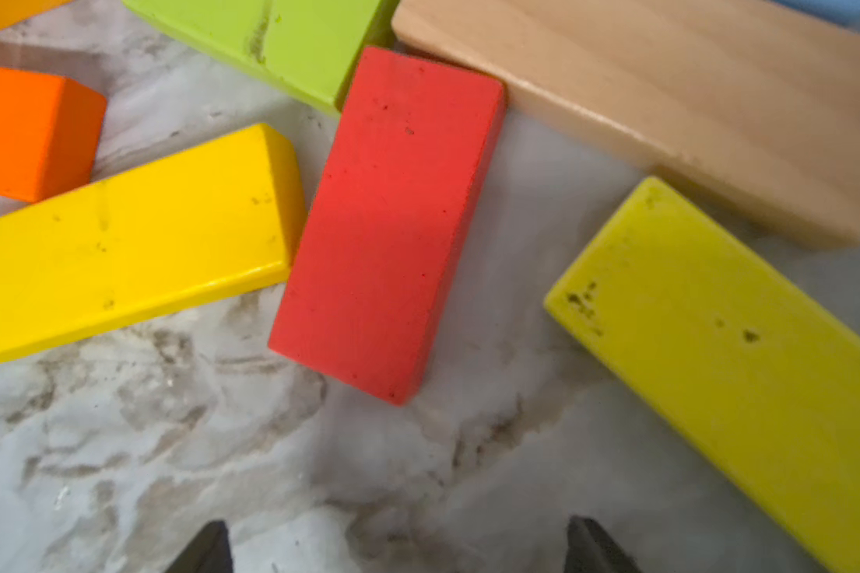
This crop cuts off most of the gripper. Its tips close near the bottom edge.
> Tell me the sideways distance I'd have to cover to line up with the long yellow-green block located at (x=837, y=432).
6.7 cm to the right
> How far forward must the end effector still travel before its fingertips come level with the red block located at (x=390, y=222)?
2.9 cm
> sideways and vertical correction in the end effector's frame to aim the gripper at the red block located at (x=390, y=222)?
0.3 cm to the left and 4.8 cm up
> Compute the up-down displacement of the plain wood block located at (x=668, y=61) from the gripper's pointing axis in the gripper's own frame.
7.5 cm up
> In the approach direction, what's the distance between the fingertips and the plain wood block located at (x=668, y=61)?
3.3 cm
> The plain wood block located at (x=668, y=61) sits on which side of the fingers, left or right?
right
